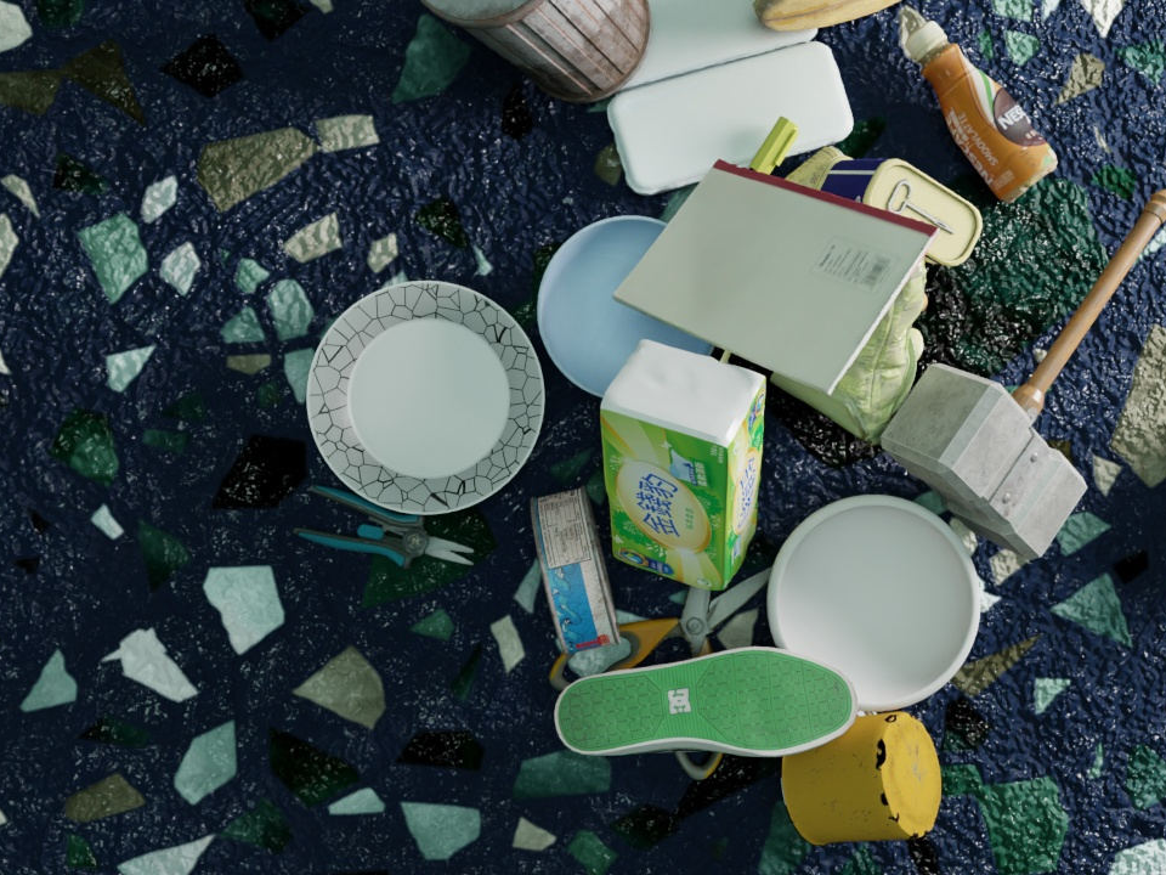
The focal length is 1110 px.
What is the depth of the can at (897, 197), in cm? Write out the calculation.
Endpoints: (837, 160), (973, 249)
Actual size ~ 13.4 cm
Size in pixels = sqrt((973 - 837)**2 + (249 - 160)**2) = 163 px
Depth = focal length * actual size / size in pixels = 1110 * 13.4 / 163 = 91.3 cm
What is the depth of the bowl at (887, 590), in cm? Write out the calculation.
Endpoints: (874, 494), (874, 713)
Actual size ~ 18.4 cm
Size in pixels = 713 - 494 = 219 px
Depth = focal length * actual size / size in pixels = 1110 * 18.4 / 219 = 93.3 cm
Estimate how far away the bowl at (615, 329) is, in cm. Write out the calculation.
Endpoints: (573, 234), (622, 367)
Actual size ~ 11.8 cm
Size in pixels = sqrt((622 - 573)**2 + (367 - 234)**2) = 142 px
Depth = focal length * actual size / size in pixels = 1110 * 11.8 / 142 = 92.2 cm
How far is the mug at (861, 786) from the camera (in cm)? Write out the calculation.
Endpoints: (781, 777), (941, 778)
Actual size ~ 13.0 cm
Size in pixels = sqrt((941 - 781)**2 + (778 - 777)**2) = 160 px
Depth = focal length * actual size / size in pixels = 1110 * 13.0 / 160 = 90.2 cm
